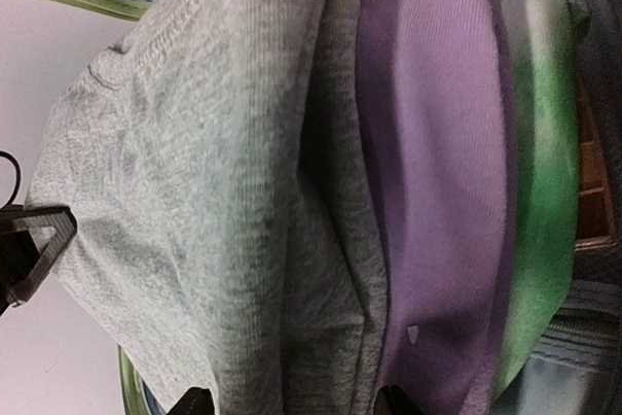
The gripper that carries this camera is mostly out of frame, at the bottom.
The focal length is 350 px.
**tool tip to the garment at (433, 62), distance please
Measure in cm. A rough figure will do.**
10 centimeters

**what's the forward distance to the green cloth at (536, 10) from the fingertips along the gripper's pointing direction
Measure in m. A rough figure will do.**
0.04 meters

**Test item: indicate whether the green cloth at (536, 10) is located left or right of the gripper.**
Right

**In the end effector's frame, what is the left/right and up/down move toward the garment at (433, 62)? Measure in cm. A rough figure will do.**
3 centimeters right, 9 centimeters up

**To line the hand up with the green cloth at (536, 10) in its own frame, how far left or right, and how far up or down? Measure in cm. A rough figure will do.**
8 centimeters right, 11 centimeters up

